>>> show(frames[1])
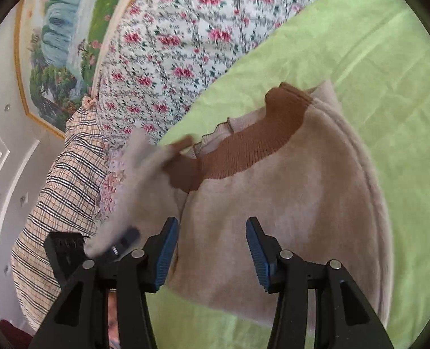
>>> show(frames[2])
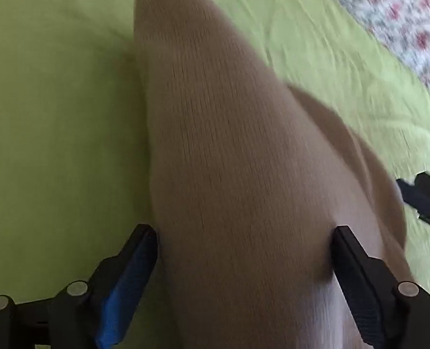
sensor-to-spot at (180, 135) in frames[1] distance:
515 millimeters.
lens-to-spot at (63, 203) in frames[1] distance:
531 millimeters.
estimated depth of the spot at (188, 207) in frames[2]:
117 millimeters.
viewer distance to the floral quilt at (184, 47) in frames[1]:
347 millimeters.
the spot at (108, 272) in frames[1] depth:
60 millimeters.
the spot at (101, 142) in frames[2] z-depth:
161 millimeters.
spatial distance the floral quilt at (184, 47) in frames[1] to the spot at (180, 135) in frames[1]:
266 millimeters.
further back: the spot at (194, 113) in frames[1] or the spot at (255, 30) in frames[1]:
The spot at (194, 113) in frames[1].
